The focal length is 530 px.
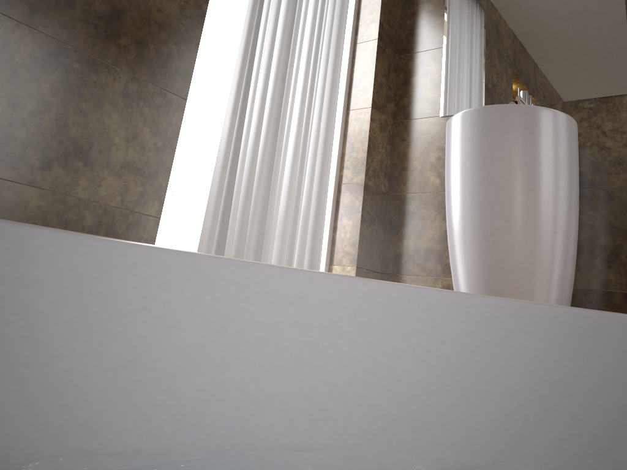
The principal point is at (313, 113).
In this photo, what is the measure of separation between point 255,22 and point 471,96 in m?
1.08

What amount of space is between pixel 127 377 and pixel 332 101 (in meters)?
1.78

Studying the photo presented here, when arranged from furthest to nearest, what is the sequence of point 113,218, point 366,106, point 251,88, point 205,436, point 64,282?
point 366,106 → point 251,88 → point 113,218 → point 64,282 → point 205,436

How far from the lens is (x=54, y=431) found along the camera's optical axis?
303 millimetres

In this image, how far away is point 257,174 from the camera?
5.66ft

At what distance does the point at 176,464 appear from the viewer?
276 millimetres

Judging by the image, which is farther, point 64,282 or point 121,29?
point 121,29

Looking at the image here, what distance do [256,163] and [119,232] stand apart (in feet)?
1.62

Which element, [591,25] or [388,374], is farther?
[591,25]

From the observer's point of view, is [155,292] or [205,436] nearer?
[205,436]

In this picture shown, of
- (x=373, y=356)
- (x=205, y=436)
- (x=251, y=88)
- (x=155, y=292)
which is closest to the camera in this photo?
(x=205, y=436)

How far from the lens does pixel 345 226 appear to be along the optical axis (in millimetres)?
2296

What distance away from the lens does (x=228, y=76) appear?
2935 mm

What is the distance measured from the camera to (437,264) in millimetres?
2197

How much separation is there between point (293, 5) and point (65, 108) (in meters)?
0.96

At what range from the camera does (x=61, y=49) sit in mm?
1306

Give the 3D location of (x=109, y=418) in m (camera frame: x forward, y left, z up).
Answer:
(0.32, 0.12, -0.18)

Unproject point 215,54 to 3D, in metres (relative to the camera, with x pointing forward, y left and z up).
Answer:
(3.04, 0.56, 0.34)

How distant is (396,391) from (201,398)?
0.49 feet

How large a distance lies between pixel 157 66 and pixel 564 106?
1.56m

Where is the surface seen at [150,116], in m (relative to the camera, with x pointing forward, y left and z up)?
(1.49, 0.46, -0.01)

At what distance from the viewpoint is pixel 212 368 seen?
1.21 ft

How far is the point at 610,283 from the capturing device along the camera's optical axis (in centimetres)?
180
